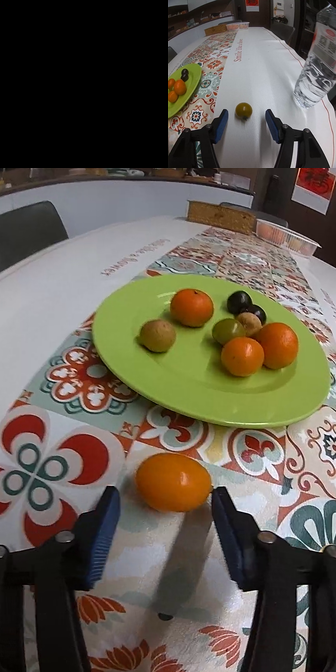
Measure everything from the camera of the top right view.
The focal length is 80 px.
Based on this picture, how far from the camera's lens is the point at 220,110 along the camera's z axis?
5.38 inches

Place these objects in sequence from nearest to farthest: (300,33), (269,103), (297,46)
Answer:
(269,103)
(300,33)
(297,46)

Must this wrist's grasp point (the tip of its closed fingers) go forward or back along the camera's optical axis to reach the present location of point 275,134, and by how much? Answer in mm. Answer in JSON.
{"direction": "back", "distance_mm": 59}

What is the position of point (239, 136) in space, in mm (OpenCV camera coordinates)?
(-18, 84, 106)

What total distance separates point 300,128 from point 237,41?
18.31 inches

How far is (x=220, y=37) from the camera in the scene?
0.52 m

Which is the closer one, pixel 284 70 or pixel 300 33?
pixel 284 70

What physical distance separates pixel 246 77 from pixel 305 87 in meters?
0.14

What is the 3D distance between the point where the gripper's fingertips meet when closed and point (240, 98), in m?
0.04

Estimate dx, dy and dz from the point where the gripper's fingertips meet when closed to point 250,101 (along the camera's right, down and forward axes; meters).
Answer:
(0.004, -0.012, 0.025)

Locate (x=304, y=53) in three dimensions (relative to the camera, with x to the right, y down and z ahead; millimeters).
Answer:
(1220, -710, 1450)

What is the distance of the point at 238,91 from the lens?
0.548ft

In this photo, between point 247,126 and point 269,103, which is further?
point 269,103

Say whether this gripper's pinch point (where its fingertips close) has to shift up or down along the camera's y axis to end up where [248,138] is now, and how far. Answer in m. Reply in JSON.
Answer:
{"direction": "down", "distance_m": 0.041}

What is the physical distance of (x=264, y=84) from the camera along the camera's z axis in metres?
0.18

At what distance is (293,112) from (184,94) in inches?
10.19

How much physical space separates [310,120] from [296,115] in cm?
4.0

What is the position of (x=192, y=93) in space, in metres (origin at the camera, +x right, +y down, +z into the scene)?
(-0.131, 0.018, 0.139)

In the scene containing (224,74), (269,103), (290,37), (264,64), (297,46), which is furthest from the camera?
(297,46)

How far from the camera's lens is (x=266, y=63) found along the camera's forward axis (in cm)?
23.4

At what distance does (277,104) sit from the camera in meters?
0.15

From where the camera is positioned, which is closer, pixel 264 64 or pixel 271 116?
pixel 271 116

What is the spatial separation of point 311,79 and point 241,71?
0.548ft

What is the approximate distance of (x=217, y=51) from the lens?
321 mm

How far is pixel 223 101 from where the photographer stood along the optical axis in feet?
0.49

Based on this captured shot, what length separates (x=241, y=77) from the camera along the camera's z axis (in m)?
0.20

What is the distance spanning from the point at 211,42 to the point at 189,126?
546 millimetres
